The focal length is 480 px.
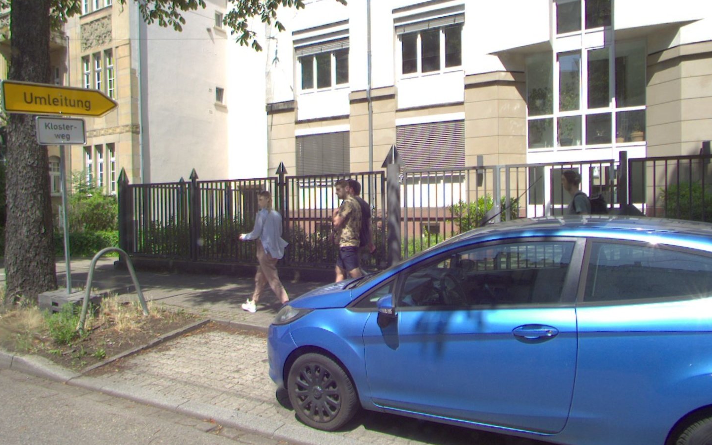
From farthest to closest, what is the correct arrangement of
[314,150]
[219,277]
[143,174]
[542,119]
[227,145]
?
[227,145] > [143,174] > [314,150] > [542,119] > [219,277]

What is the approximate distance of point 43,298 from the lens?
6.23 m

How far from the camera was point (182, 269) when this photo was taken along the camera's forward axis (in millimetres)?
10916

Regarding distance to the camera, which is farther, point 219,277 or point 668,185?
point 668,185

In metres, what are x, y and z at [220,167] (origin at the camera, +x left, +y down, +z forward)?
(7.15, -2.81, 25.29)

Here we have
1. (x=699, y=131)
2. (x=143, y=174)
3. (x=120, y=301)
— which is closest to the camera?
(x=120, y=301)

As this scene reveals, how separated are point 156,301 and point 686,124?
11990 mm

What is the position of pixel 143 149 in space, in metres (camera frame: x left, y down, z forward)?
(9.33, -3.08, 20.95)

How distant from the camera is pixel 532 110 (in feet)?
45.5

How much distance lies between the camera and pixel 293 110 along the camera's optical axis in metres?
16.6

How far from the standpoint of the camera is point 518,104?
13468mm

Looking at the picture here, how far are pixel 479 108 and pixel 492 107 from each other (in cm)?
36

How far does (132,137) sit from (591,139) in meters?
17.9

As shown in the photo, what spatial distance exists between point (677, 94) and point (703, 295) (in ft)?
36.3

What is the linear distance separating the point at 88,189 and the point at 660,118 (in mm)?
21201

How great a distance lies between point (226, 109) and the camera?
84.2 feet

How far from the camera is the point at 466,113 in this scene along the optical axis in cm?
1375

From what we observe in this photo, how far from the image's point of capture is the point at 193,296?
316 inches

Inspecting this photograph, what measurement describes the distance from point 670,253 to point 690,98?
10.9 m

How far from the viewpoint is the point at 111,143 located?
21520 millimetres

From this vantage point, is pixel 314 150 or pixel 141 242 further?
pixel 314 150

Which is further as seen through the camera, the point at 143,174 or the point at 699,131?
the point at 143,174

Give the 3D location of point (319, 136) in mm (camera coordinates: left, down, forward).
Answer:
(1221, -2789, 16222)
